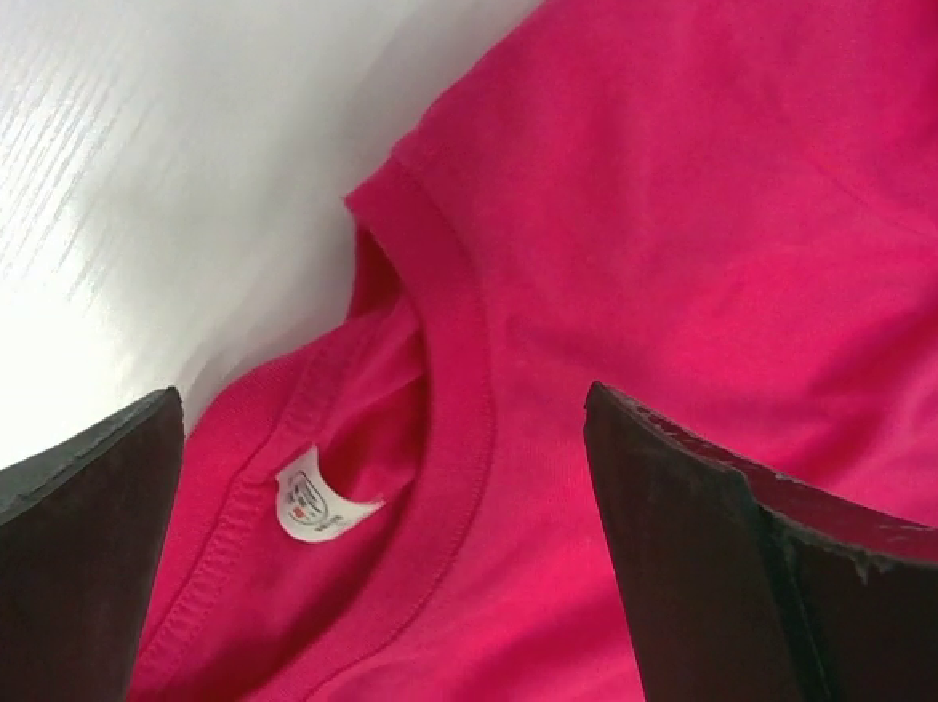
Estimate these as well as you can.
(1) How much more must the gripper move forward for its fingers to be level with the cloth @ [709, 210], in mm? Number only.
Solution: 75
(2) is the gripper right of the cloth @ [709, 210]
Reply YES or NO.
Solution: NO
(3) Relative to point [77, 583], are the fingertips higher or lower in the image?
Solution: higher
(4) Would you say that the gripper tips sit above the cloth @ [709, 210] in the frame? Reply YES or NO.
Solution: NO
